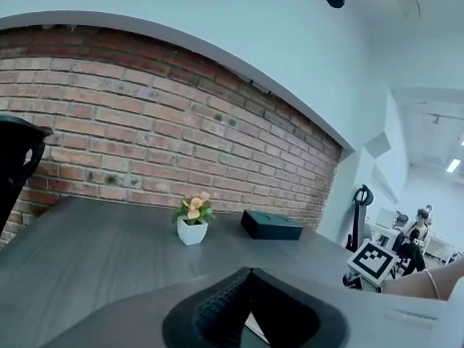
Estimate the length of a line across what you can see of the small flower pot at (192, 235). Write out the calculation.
Actual span ≈ 8.0 cm
Edge pixels: (177, 229), (205, 235)
Apparent span = sqrt((205 - 177)^2 + (235 - 229)^2) = 29 px
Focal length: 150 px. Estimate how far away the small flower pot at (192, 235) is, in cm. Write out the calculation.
Depth = focal length * actual span / apparent span = 150 * 8.0 / 29 = 41.4 cm
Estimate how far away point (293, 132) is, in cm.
87.6
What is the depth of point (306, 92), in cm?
67.7
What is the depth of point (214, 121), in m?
0.62
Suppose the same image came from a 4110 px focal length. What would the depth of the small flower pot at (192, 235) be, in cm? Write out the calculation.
Depth = focal length * actual span / apparent span = 4110 * 8.0 / 29 = 1133.8 cm
